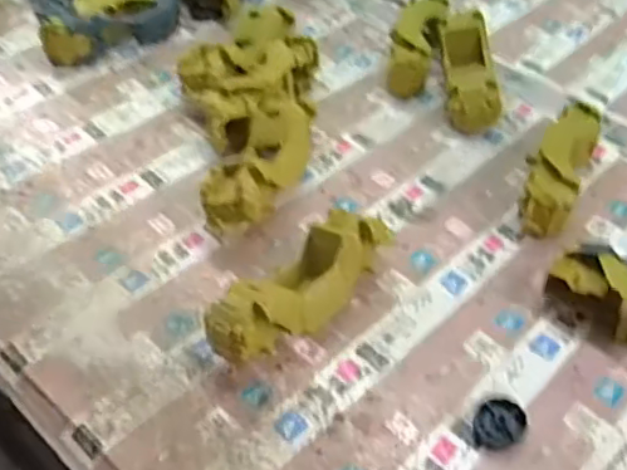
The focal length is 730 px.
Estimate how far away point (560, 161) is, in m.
0.671
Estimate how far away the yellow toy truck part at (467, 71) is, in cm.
79.7
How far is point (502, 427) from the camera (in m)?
0.523
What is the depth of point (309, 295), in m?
0.543
